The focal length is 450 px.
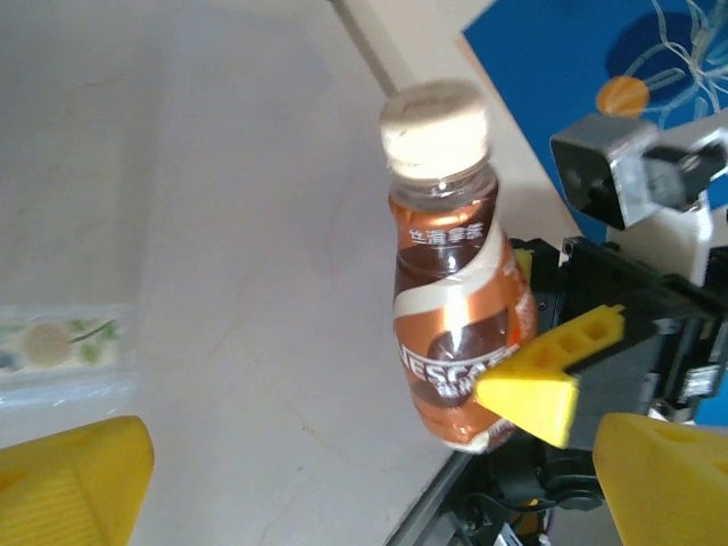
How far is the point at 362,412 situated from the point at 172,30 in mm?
443

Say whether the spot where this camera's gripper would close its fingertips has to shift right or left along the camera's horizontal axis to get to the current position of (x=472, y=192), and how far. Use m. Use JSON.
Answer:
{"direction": "right", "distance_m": 0.031}

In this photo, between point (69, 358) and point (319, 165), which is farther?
point (319, 165)

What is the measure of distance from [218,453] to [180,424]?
0.04m

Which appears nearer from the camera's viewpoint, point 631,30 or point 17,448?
point 17,448

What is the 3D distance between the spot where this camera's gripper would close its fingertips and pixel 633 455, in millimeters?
49

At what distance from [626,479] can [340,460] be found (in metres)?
0.34

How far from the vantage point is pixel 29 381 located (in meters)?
0.22

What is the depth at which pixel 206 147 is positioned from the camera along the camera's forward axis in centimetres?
43.6

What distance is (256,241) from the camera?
428mm

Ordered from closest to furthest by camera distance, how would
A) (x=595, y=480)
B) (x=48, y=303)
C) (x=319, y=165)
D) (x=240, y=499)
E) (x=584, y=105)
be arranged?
(x=48, y=303)
(x=240, y=499)
(x=595, y=480)
(x=319, y=165)
(x=584, y=105)

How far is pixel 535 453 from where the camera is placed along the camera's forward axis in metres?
0.45

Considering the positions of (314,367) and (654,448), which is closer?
(654,448)

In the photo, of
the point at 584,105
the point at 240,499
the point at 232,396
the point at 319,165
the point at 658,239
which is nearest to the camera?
the point at 658,239

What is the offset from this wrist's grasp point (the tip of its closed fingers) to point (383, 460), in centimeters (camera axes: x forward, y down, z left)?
(32.5, 14.2, -1.7)

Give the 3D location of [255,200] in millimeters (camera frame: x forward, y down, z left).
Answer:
(448, -72, 109)

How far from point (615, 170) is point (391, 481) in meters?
0.34

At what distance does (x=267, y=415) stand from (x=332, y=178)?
29.6cm

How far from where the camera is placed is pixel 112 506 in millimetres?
82

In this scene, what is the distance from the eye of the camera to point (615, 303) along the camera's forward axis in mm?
180

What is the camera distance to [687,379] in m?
0.18

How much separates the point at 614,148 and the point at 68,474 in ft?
0.64

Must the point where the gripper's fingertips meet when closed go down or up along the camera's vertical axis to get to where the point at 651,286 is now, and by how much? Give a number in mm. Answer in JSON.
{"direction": "up", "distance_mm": 29}

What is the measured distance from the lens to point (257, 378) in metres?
0.37

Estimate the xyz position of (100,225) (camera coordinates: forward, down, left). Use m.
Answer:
(0.337, -0.035, 0.200)

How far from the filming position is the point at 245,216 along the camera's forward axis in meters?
0.43

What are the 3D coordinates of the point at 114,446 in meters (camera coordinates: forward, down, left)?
(0.082, 0.032, 0.046)
